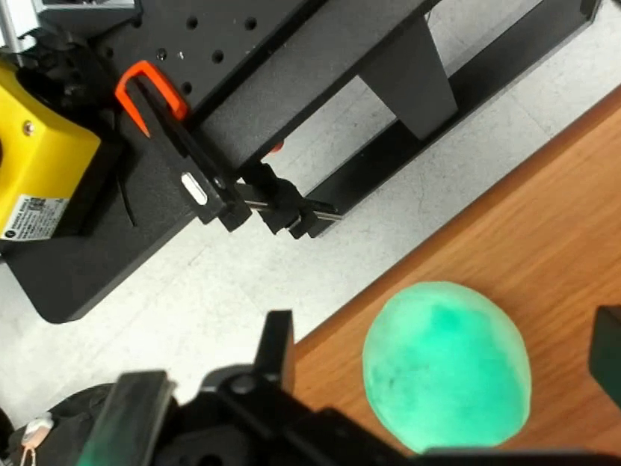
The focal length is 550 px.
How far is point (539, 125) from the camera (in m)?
0.987
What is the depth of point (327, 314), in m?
1.099
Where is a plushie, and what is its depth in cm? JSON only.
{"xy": [447, 366], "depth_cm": 21.0}
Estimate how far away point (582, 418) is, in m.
0.237
